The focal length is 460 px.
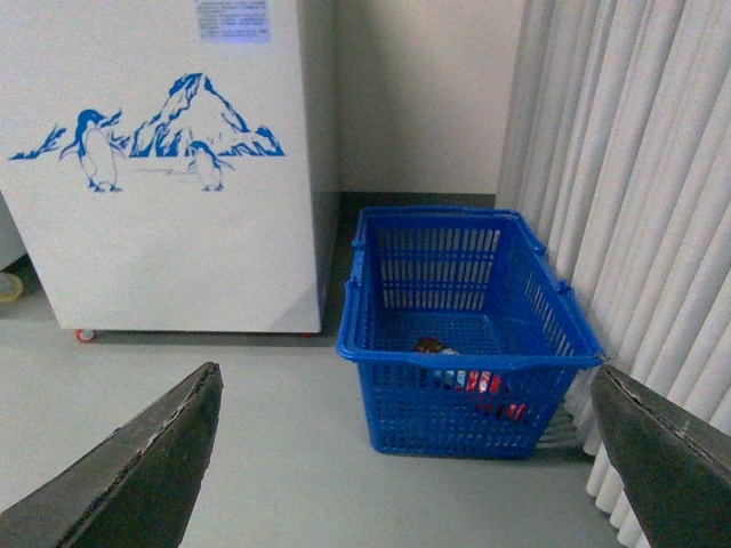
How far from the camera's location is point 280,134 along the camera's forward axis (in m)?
0.685

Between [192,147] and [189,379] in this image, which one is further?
[192,147]

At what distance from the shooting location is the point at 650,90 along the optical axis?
50.3cm

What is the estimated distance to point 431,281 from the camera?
993mm

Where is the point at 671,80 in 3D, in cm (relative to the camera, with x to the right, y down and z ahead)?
(31.9, -20.8, 47.1)

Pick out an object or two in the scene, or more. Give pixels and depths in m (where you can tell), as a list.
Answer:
- blue plastic basket (451, 404): 0.666 m
- grey floor (275, 458)
- pale pleated curtain (640, 171): 0.532 m

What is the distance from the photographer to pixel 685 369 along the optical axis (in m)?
0.456

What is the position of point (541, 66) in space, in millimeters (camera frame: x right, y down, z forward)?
(330, -399, 844)

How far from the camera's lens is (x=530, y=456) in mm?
721

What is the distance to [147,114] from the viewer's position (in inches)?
26.06

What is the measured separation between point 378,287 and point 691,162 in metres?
0.610

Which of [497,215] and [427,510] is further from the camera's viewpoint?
[497,215]

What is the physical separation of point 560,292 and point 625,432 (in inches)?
24.73

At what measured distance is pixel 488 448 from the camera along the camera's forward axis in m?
0.710

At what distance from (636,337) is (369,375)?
0.338 metres

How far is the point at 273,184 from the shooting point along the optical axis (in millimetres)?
724

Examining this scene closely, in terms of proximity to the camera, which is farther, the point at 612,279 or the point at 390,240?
the point at 390,240

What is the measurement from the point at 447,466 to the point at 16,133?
82.9cm
